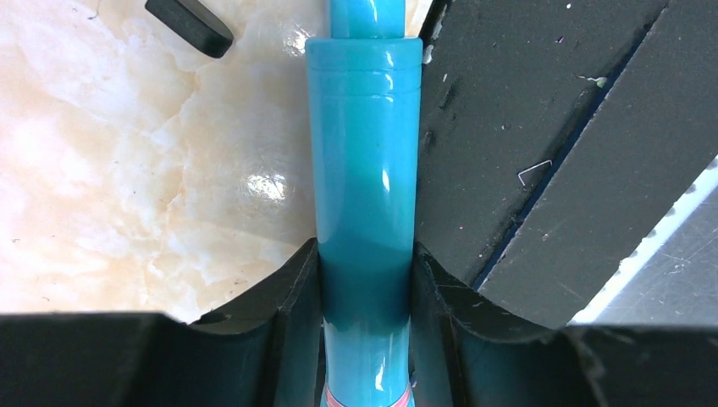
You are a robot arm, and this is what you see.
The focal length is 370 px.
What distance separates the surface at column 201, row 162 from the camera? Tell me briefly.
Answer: The depth of the surface at column 201, row 162 is 131 mm.
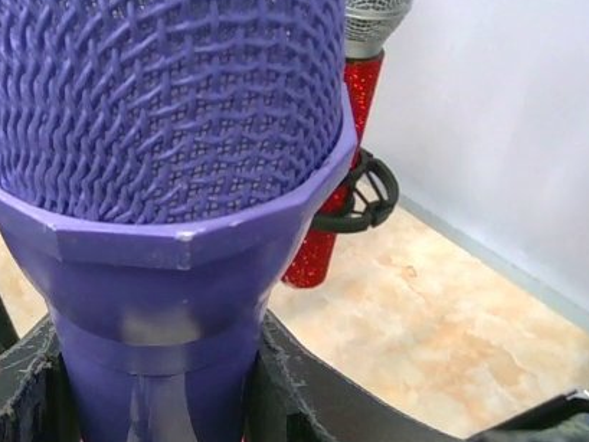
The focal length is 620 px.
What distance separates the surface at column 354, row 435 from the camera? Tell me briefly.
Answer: The depth of the surface at column 354, row 435 is 76 mm.
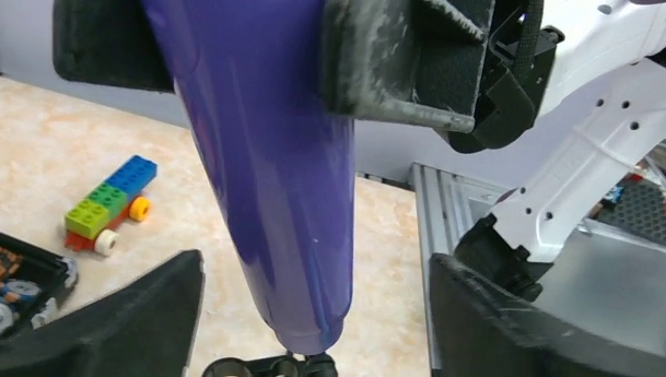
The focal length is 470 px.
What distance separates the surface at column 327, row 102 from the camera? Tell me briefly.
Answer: The depth of the surface at column 327, row 102 is 61 mm.
